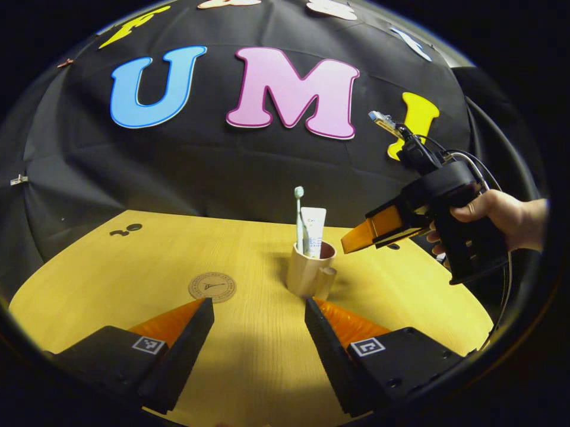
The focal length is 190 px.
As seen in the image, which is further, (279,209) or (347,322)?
(279,209)

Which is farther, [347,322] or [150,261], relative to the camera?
[150,261]

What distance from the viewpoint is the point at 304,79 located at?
15.82 inches

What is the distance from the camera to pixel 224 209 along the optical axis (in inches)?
23.65

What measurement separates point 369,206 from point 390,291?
0.366m

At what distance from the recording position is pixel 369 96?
440 mm

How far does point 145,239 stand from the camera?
408 mm

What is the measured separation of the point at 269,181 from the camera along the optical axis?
1.835ft

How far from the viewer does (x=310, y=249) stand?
0.319 metres

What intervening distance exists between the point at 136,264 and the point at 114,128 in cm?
48.8

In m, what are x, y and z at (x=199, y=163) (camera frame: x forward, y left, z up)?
(0.500, 0.246, 0.170)

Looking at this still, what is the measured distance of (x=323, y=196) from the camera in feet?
1.962

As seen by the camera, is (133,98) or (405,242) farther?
(405,242)

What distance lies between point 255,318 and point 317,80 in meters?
0.648

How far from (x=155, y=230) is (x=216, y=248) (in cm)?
21.0

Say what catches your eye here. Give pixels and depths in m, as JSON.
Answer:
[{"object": "beige cup", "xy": [307, 274], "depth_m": 0.296}, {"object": "white toothpaste tube", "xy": [314, 231], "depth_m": 0.327}, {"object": "pale wooden desktop", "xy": [250, 356], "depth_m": 0.182}, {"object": "round brown coaster", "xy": [211, 287], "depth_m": 0.306}]

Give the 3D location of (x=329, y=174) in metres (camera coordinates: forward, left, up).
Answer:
(0.557, -0.138, 0.136)

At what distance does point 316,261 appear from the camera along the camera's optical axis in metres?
0.287
